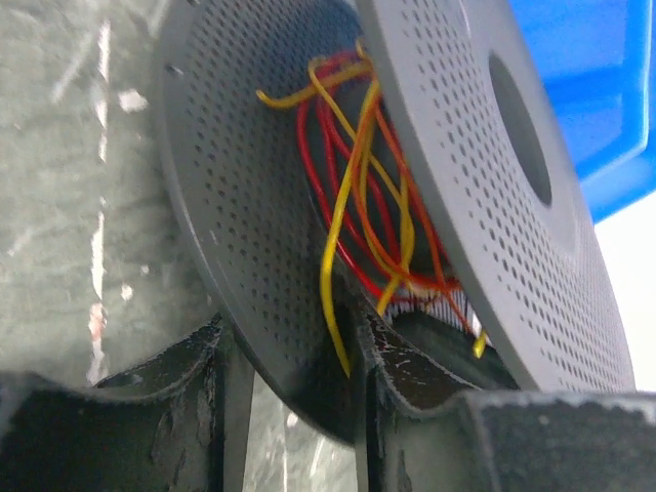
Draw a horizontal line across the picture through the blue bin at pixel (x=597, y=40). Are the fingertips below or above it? below
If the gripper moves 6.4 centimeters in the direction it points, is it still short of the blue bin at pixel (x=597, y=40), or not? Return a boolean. true
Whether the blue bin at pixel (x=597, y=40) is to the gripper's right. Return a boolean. true
